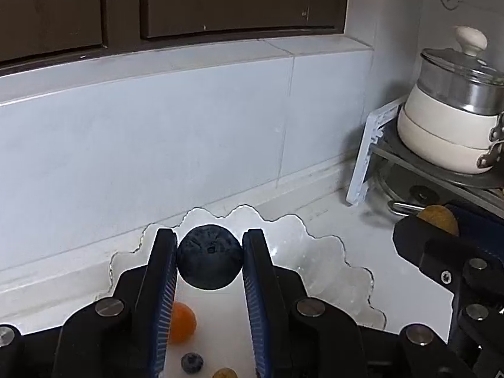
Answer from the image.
Q: Compute the depth of the white scalloped bowl in camera coordinates. Answer in a sentence.
A: Along the camera's viewing axis, the white scalloped bowl is 0.350 m out.
Q: How wide is the dark blueberry at x=208, y=253 from the gripper's point of view? Answer in a sentence.
A: The real-world width of the dark blueberry at x=208, y=253 is close to 0.022 m.
Q: What is the distance between the camera and the orange fruit at x=182, y=317? Answer in a sentence.
A: The orange fruit at x=182, y=317 is at a depth of 0.339 m.
Q: dist the white scalloped bowl at x=221, y=338 to the orange fruit at x=182, y=317? Answer in a sentence.
A: The white scalloped bowl at x=221, y=338 and the orange fruit at x=182, y=317 sit about 0.053 m from each other.
